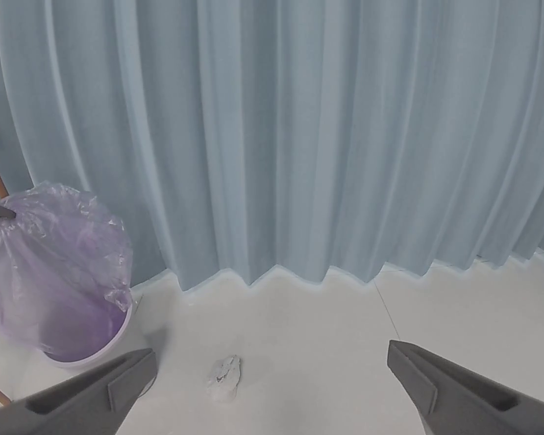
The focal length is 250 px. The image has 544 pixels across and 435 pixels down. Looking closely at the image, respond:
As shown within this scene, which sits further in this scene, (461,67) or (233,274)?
(233,274)

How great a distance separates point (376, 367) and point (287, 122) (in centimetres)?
63.1

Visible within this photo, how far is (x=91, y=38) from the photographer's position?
435 mm

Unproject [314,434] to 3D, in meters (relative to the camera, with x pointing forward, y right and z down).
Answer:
(0.419, 0.089, 0.451)

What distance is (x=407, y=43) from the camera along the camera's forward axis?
0.431 metres

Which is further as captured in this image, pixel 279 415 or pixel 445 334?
pixel 445 334

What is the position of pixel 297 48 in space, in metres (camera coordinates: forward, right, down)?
(0.479, 0.054, -0.359)

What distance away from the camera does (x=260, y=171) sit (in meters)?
0.620

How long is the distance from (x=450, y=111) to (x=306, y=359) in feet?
2.304

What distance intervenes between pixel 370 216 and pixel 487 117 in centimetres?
41.1

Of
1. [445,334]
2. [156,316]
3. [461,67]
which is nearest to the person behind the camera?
[461,67]

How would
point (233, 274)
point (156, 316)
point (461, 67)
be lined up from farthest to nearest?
point (233, 274)
point (156, 316)
point (461, 67)

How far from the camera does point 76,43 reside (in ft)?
1.373

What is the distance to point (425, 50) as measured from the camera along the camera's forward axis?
42.7 centimetres

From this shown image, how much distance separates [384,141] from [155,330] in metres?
0.803

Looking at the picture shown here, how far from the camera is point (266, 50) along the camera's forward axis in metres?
0.475

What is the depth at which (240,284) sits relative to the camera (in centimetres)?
81.3

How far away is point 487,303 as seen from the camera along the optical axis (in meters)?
0.624

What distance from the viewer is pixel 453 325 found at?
0.588 meters

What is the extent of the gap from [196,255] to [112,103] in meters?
0.482

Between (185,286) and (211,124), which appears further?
(185,286)

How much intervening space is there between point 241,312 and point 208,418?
1.025 ft

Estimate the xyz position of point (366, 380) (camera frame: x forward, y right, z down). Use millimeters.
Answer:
(509, 224, 384)
